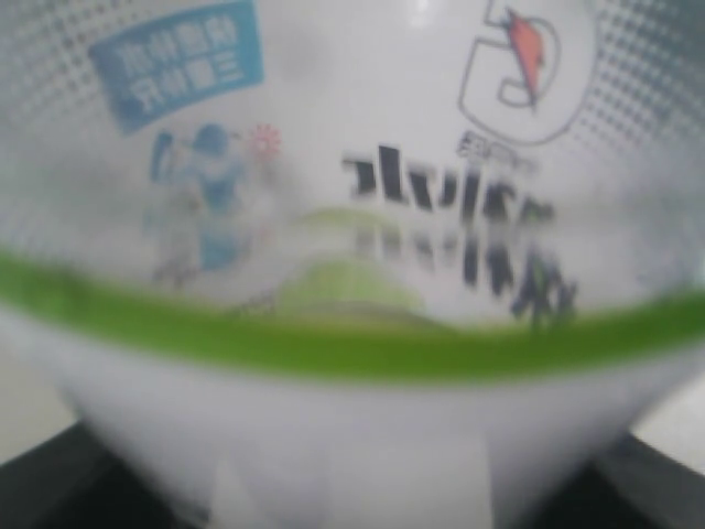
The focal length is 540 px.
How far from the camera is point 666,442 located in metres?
0.190

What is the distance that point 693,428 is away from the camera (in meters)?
0.195

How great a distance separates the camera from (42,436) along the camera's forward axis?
18.7cm
